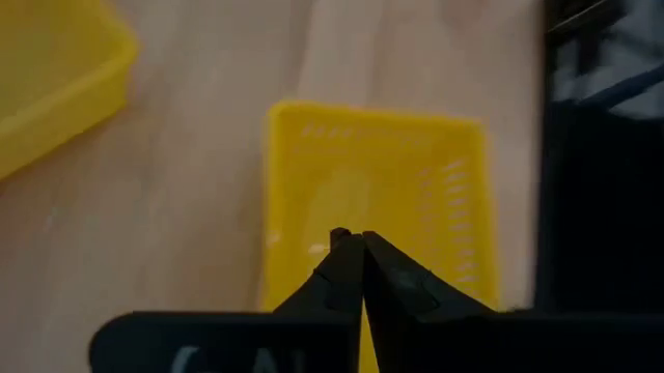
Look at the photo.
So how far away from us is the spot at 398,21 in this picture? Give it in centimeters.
25.7 centimeters.
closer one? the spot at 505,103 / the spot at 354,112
The spot at 354,112.
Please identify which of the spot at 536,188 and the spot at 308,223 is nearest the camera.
The spot at 308,223.
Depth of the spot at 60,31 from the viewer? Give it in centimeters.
17.2 centimeters.
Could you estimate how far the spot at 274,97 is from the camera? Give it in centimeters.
21.2 centimeters.
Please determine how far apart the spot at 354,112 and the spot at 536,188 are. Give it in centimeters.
20.3 centimeters.
